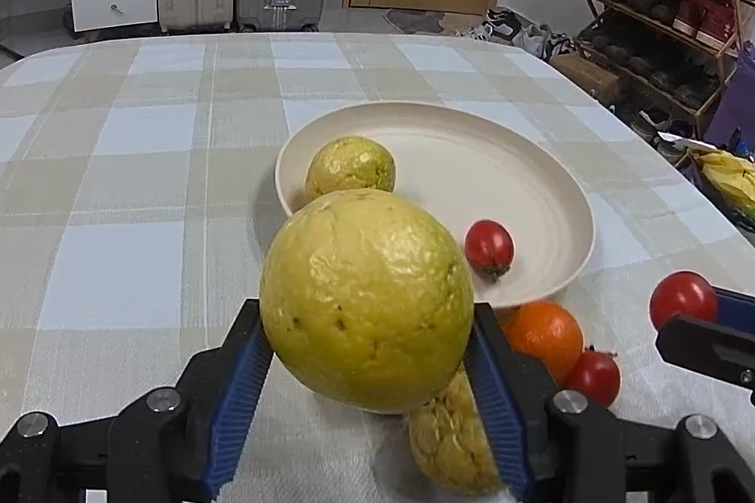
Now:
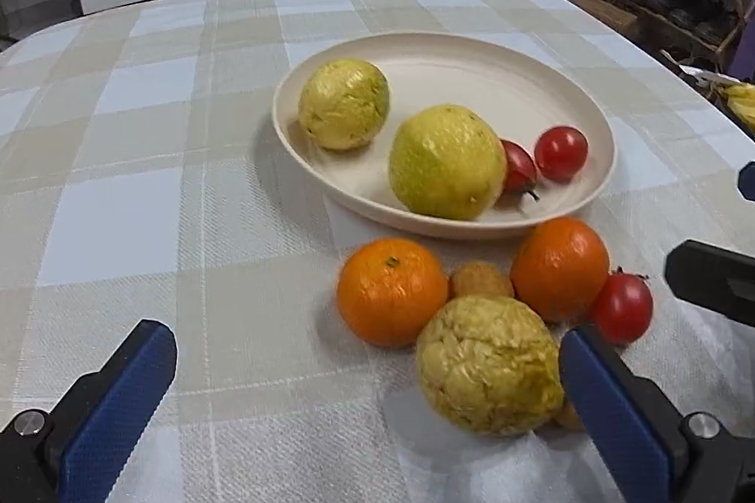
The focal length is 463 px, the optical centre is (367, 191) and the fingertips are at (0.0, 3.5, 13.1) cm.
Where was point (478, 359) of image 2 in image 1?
[467, 430]
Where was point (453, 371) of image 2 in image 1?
[444, 439]
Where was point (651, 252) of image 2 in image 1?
[620, 328]
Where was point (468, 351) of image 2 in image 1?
[459, 423]
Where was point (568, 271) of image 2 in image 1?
[546, 351]
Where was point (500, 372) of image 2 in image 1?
[485, 441]
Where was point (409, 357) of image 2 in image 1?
[398, 422]
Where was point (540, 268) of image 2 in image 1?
[521, 347]
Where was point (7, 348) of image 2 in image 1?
[9, 388]
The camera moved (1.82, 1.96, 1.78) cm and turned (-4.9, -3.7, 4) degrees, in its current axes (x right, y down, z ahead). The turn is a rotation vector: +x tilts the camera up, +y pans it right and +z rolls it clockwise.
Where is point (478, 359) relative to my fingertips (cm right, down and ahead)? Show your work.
In image 1: (467, 430)
Lens distortion: too large to triangulate
Depth ~ 15.2 cm
Right of the camera ~ 3.9 cm
Down from the camera ~ 5.9 cm
From the fingertips = (right, down, depth) - fingertips = (3.9, 5.9, 15.2) - (0.0, 3.5, 13.1) = (3.9, 2.4, 2.1) cm
Between the fingers? no
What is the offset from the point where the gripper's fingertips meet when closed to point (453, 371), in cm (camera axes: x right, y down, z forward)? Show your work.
In image 1: (444, 439)
Lens distortion: too large to triangulate
Depth ~ 15.5 cm
Right of the camera ~ 3.1 cm
Down from the camera ~ 6.5 cm
From the fingertips = (right, down, depth) - fingertips = (3.1, 6.5, 15.5) - (0.0, 3.5, 13.1) = (3.1, 3.0, 2.4) cm
Between the fingers? no
